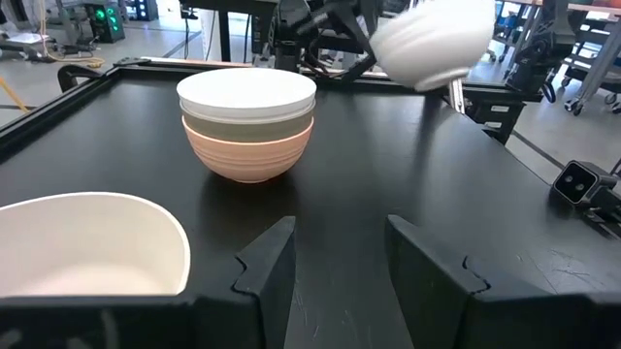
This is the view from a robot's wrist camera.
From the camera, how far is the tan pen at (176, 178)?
not in frame

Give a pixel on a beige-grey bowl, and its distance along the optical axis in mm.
(88, 243), 254 millimetres

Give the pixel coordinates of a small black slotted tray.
not in the image

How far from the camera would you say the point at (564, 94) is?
3991 millimetres

